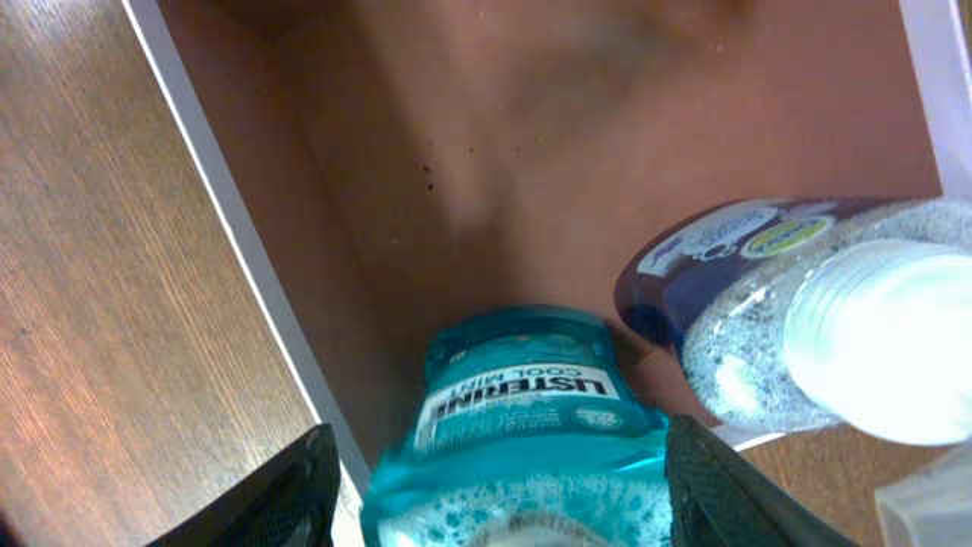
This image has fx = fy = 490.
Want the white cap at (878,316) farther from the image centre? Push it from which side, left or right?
Left.
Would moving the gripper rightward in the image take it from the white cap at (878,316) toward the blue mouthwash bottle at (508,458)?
No.
